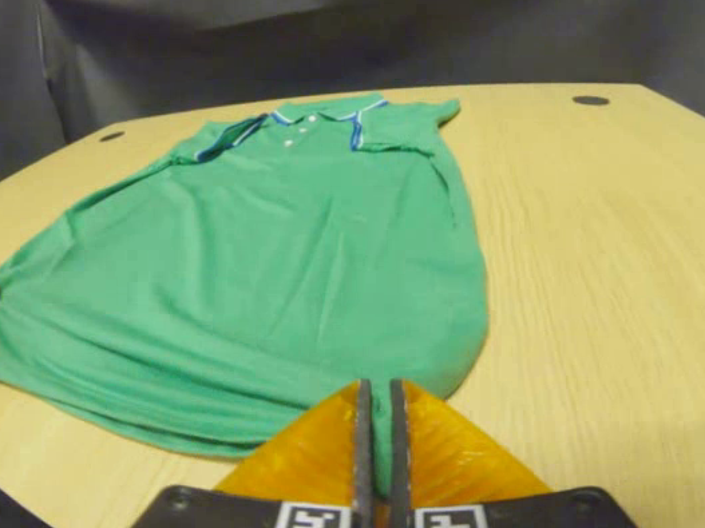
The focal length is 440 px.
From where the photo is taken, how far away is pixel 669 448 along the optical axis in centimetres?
11.0

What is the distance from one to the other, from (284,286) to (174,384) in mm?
93

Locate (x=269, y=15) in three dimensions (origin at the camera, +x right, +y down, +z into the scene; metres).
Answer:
(-0.168, -0.515, 0.656)

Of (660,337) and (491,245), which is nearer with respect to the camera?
(660,337)

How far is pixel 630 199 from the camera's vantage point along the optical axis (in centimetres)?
25.5

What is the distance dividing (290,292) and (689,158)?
370 mm

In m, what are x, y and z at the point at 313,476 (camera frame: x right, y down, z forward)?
(-0.011, 0.061, 0.095)

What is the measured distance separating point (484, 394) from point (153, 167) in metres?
0.454

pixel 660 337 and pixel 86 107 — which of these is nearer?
pixel 660 337

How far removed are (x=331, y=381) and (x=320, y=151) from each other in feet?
1.019

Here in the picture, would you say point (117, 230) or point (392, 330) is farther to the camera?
point (117, 230)

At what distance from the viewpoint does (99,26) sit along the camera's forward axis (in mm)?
724

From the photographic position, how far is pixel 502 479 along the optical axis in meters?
0.088

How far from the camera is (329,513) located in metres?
0.072

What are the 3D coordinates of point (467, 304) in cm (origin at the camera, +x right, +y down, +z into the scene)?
(5.6, 2.3, 20.4)

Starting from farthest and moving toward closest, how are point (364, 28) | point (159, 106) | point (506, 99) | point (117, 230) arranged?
point (159, 106) > point (364, 28) > point (506, 99) > point (117, 230)

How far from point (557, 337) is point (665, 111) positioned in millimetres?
472

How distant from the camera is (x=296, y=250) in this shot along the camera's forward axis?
278mm

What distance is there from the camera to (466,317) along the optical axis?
197 mm

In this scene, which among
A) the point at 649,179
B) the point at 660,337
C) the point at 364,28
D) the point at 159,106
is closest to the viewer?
the point at 660,337

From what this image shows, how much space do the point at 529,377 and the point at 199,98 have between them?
89.0cm

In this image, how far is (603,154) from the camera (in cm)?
32.7

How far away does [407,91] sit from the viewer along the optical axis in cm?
63.7
